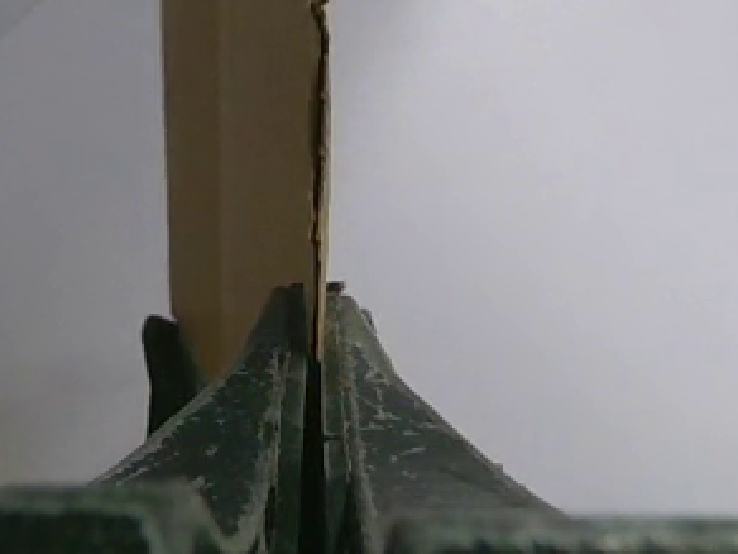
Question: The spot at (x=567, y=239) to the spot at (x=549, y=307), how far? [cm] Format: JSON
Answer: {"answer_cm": 6.0}

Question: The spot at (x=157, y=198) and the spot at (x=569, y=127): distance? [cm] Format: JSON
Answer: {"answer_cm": 36.0}

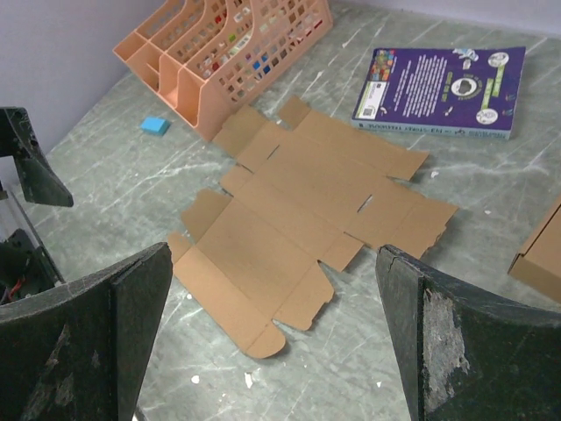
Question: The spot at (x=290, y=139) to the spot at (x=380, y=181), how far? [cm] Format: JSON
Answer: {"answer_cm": 16.5}

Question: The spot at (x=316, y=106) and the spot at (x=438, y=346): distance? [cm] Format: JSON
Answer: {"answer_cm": 50.3}

